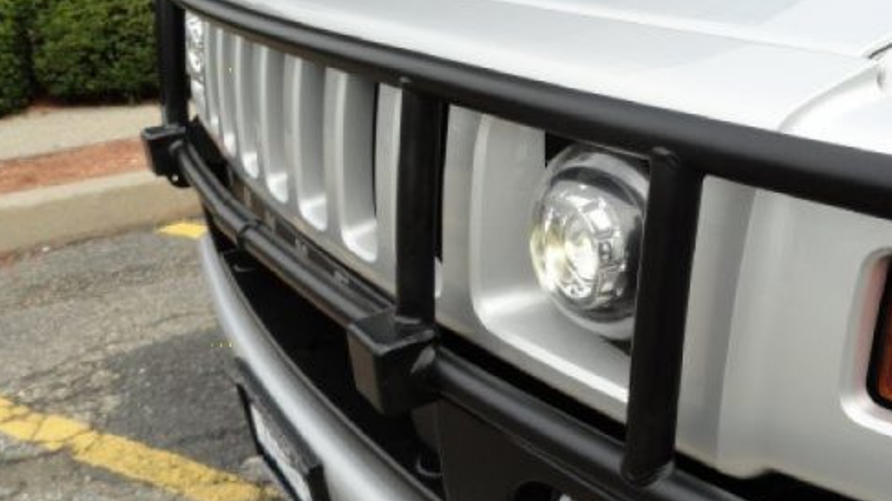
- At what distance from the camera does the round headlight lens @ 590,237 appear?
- Somewhere near 1.43 metres.
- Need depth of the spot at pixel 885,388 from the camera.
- Looks like 1.30 metres.
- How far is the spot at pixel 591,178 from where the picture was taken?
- Maybe 1.46 metres.
